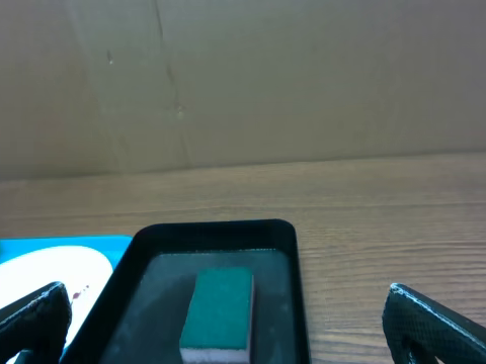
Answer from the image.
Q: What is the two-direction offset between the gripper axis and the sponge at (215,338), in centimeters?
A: Aligning the claw with the sponge at (215,338) in the end effector's frame takes 0.8 centimeters left and 15.1 centimeters down.
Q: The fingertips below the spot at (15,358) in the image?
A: No.
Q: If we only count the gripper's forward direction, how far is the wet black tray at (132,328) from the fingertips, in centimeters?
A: 15.6 centimeters.
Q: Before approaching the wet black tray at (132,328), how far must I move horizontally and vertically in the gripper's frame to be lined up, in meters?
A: The gripper should go 0.091 meters left and 0.191 meters down.
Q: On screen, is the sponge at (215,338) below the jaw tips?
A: Yes.
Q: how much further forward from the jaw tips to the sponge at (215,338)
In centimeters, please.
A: 11.3 centimeters ahead.
